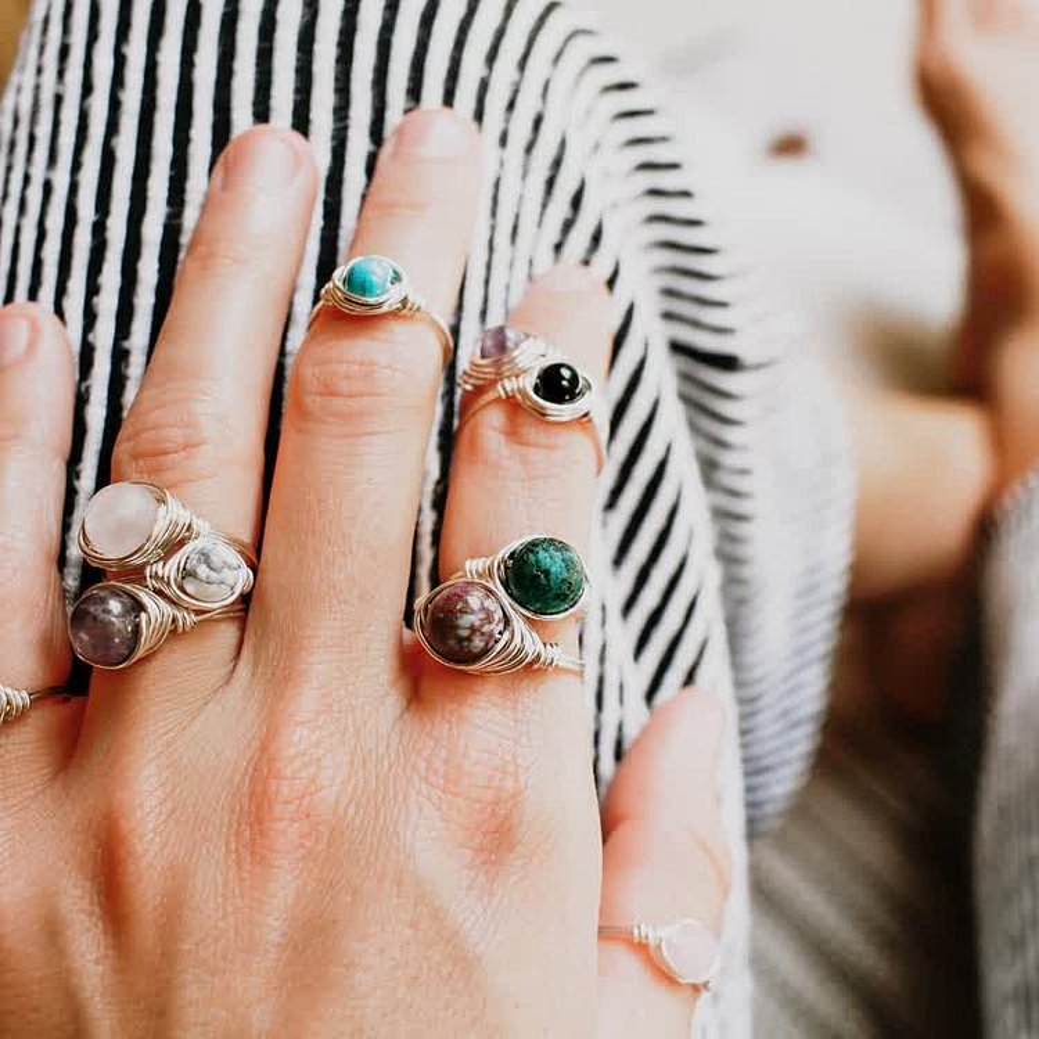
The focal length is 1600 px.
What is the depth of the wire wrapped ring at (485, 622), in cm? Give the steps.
Opposite edges: (462, 576), (571, 672)
Physical size ≈ 1.7 cm
Size in pixels = sqrt((571 - 462)^2 + (672 - 576)^2) = 145 px
Depth = focal length * physical size / size in pixels = 1600 * 1.7 / 145 = 18.8 cm
